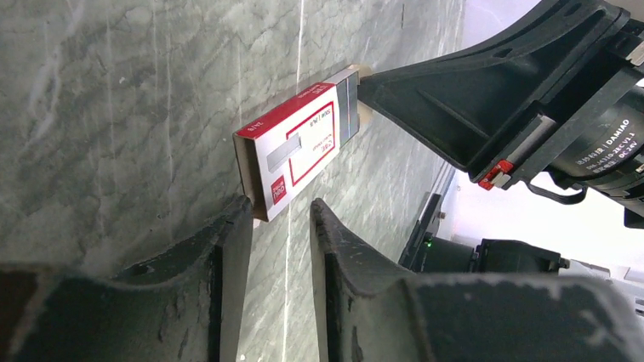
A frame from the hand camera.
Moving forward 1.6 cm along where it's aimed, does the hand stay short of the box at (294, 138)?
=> yes
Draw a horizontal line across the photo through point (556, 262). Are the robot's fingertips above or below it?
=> The robot's fingertips appear above point (556, 262) in the photo.
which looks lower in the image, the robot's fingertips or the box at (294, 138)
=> The robot's fingertips are lower in the image.
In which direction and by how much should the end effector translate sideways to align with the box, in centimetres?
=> 0.6 cm to the right, more or less.
